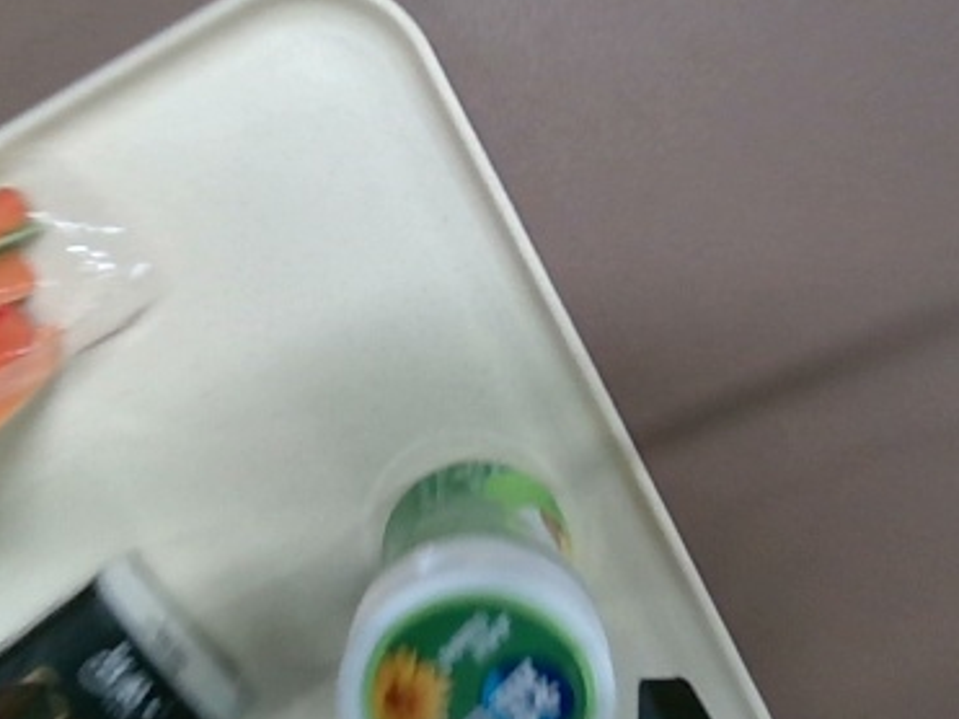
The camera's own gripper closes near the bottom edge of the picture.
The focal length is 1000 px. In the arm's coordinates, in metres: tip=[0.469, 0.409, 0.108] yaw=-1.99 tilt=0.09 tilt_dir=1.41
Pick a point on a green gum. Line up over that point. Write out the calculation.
Green gum: at (474, 665)
Where the gripper would land: (386, 591)
Error right in the image ~ 0.017 m
Error up in the image ~ -0.013 m
Image right, in the arm's axes = (cos(yaw), sin(yaw)) = (cos(-1.99), sin(-1.99)) = (-0.407, -0.913)
Image up, in the arm's axes = (-sin(yaw), cos(yaw)) = (0.913, -0.407)
Move = error right * image right + error up * image up = 0.017 * (-0.407, -0.913) + (-0.013) * (0.913, -0.407) = (-0.019, -0.010) m
New position = tip + move = (0.469, 0.409) + (-0.019, -0.010) = (0.450, 0.399) m
Distance to move = sqrt((-0.019)**2 + (-0.010)**2) = 0.021 m
Lined up before moving (within 0.02 m)? 0.021 >= 0.02, so no
